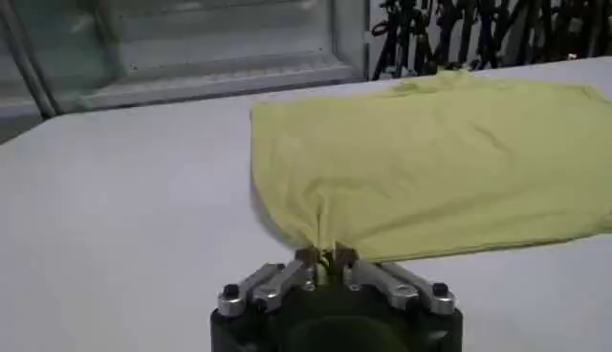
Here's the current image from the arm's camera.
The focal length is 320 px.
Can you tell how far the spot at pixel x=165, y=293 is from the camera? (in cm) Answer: 19.6
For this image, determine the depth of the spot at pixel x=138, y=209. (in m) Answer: 0.270
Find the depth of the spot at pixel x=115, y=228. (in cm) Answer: 25.3
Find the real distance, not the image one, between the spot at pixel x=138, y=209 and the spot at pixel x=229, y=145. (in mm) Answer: 127
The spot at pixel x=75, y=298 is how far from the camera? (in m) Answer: 0.198
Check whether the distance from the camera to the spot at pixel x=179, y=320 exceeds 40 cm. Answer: No
